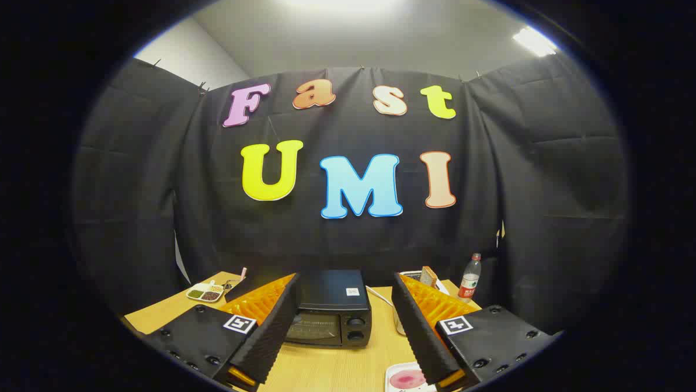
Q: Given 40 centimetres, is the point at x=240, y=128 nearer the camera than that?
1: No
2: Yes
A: 1: No
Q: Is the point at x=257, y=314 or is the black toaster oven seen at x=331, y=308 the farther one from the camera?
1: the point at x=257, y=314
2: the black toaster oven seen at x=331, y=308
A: 2: the black toaster oven seen at x=331, y=308
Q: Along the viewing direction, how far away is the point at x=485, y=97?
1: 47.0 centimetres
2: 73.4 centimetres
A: 2: 73.4 centimetres
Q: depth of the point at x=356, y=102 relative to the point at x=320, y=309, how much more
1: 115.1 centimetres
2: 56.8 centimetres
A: 2: 56.8 centimetres
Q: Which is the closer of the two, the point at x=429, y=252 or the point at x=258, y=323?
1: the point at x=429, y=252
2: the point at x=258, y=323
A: 2: the point at x=258, y=323
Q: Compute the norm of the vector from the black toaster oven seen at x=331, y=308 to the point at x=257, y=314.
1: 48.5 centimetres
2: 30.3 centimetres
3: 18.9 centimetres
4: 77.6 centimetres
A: 2: 30.3 centimetres
